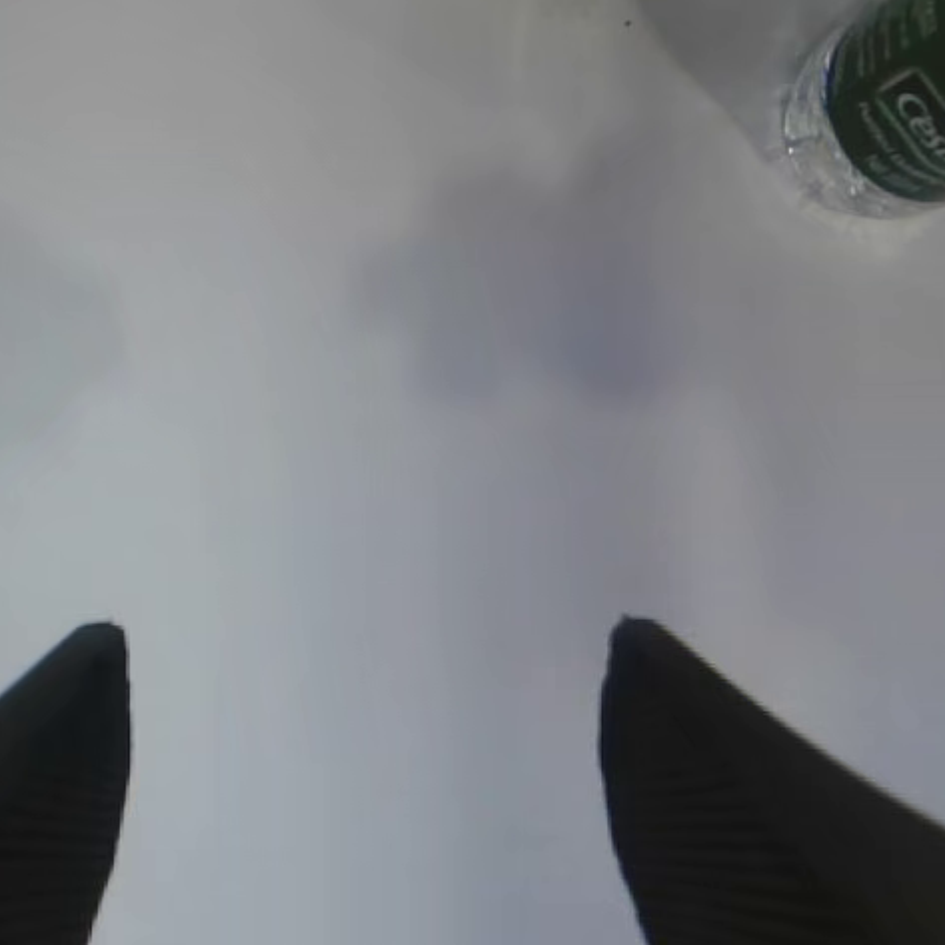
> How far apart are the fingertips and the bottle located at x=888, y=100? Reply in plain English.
Measured from the fingertips, the bottle located at x=888, y=100 is 21.6 centimetres away.
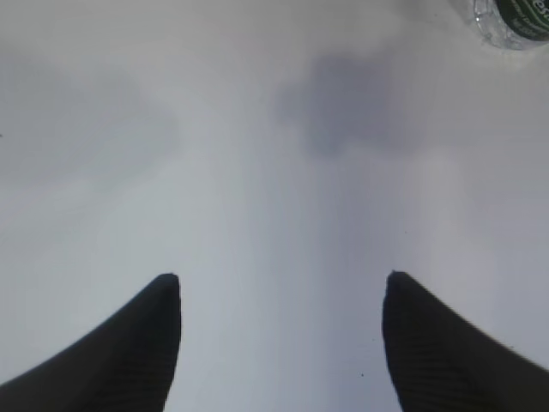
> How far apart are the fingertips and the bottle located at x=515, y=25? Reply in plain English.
Measured from the fingertips, the bottle located at x=515, y=25 is 23.3 centimetres away.
